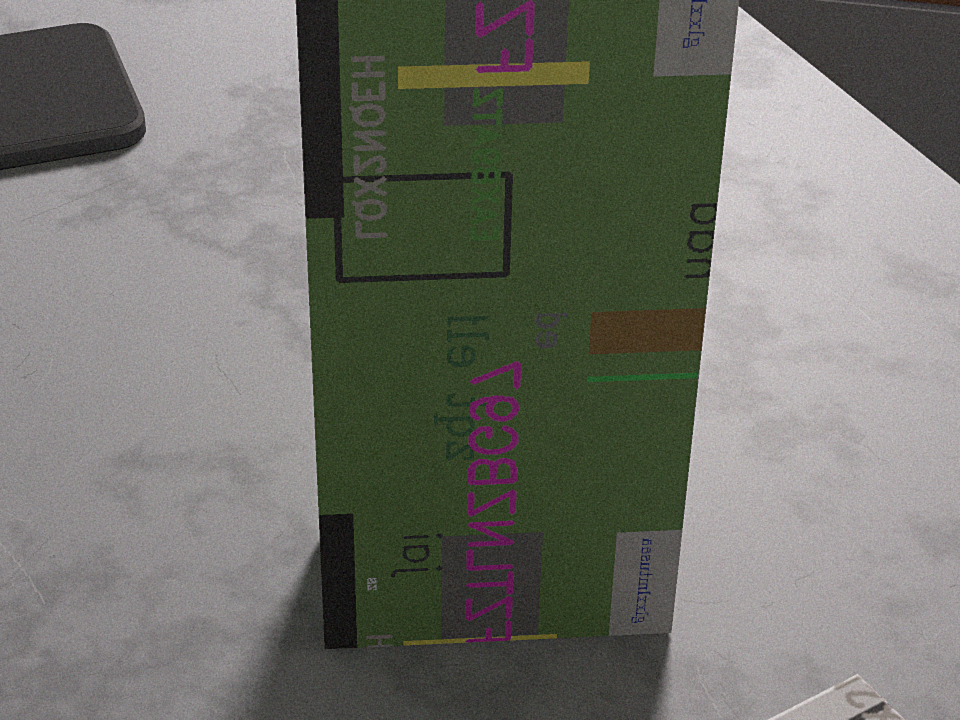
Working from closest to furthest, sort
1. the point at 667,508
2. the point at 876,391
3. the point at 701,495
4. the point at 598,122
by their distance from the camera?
1. the point at 598,122
2. the point at 667,508
3. the point at 701,495
4. the point at 876,391

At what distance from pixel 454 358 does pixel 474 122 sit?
58 mm

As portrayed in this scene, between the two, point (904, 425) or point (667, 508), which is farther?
point (904, 425)

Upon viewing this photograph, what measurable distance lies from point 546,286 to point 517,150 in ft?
0.112

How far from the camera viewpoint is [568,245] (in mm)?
413

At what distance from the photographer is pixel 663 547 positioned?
0.468 meters

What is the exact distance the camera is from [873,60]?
157.1 centimetres

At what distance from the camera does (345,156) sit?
395 millimetres

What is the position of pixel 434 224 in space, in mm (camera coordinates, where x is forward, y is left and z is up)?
(407, 9, 27)

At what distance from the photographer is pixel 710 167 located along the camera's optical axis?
1.324 ft

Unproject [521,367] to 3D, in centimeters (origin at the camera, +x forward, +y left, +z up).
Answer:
(43.2, -0.9, -0.2)

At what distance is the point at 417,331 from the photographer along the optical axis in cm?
42.3

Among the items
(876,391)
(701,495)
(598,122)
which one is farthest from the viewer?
(876,391)

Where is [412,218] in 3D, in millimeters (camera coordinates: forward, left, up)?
(406, 13, 28)

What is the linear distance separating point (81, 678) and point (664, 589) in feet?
0.450

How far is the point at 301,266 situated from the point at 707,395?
129 millimetres

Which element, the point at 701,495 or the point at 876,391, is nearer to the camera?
the point at 701,495

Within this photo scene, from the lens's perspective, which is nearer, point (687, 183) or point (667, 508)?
point (687, 183)

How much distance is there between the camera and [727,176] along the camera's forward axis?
0.643 meters

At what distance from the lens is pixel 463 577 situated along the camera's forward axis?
18.46 inches

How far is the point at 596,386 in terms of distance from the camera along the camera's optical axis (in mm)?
437

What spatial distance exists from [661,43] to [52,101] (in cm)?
32.2

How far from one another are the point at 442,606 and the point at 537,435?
0.055 meters
